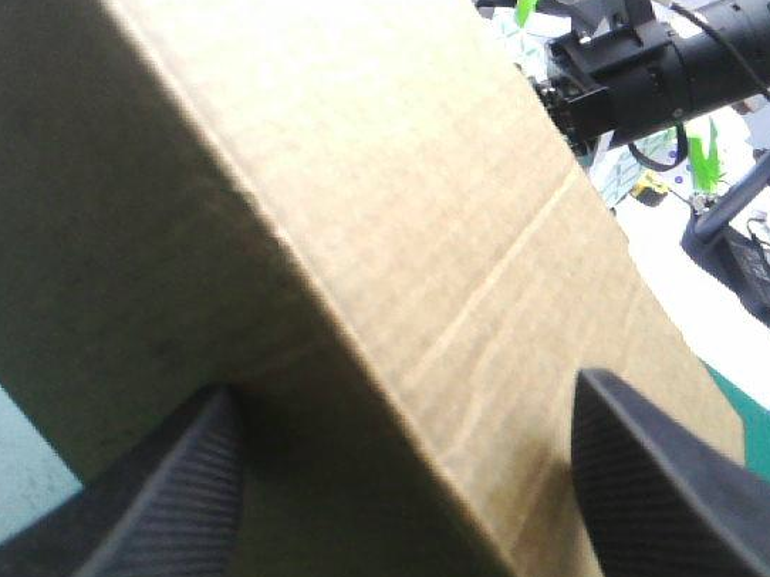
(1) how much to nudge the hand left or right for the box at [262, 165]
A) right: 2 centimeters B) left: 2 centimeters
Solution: B
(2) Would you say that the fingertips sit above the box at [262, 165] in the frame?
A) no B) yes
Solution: A
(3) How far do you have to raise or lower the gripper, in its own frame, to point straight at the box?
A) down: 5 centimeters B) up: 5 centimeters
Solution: B
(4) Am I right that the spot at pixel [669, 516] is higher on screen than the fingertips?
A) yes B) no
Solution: B
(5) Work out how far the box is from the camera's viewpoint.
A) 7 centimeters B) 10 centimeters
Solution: B
